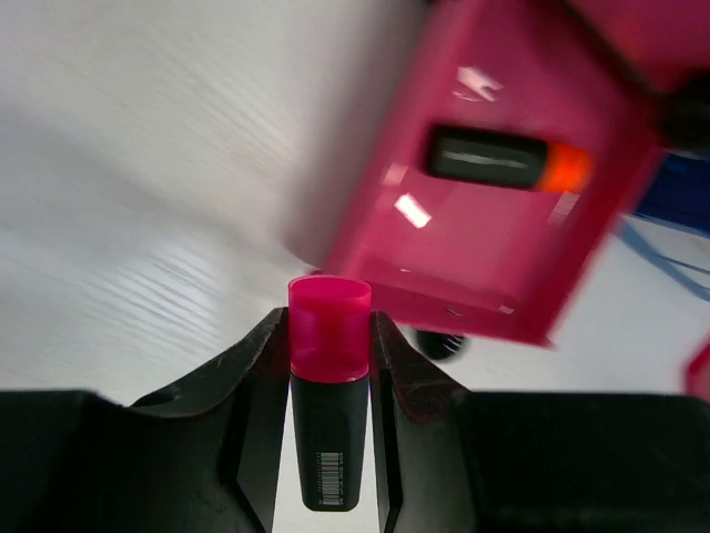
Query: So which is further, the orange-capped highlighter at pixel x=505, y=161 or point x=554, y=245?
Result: Point x=554, y=245
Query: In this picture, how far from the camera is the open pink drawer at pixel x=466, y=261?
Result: Approx. 0.265 m
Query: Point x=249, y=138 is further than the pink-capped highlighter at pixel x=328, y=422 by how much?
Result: Approx. 0.054 m
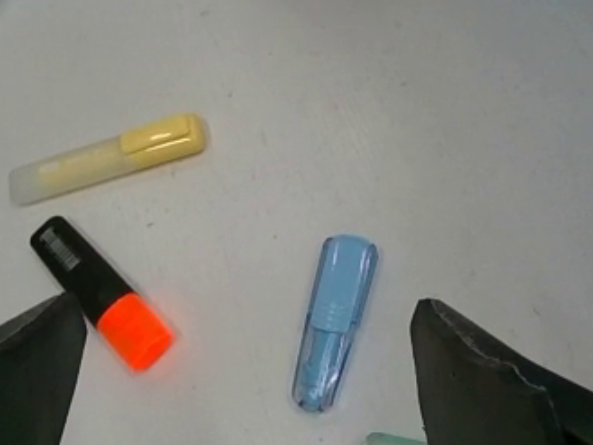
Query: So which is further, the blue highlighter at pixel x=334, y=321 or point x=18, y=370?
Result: The blue highlighter at pixel x=334, y=321
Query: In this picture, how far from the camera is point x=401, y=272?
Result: Approx. 0.345 m
